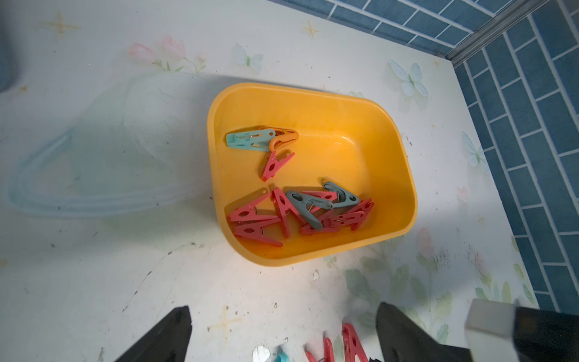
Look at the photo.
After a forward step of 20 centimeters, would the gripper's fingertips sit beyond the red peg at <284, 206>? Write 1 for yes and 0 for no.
1
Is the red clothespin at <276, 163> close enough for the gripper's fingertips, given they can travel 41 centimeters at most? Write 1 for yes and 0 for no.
1
